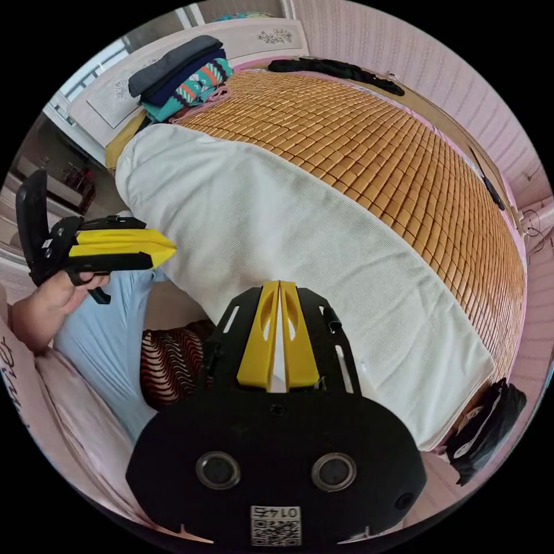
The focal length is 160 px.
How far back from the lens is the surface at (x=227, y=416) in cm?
Approximately 4.1 cm.
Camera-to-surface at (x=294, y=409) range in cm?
Approximately 4.4 cm.
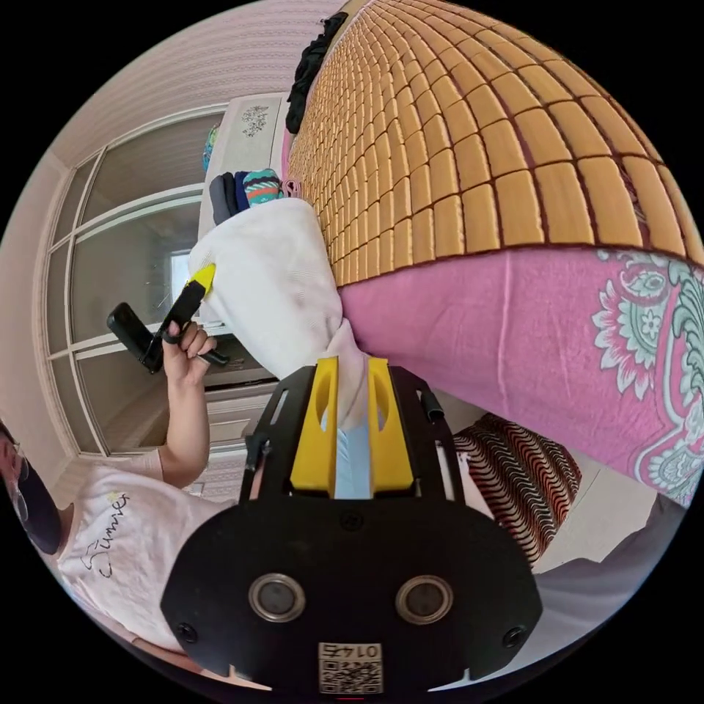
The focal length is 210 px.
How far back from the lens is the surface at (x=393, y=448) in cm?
Approximately 6.9 cm.
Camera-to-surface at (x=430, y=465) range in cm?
Approximately 6.2 cm.
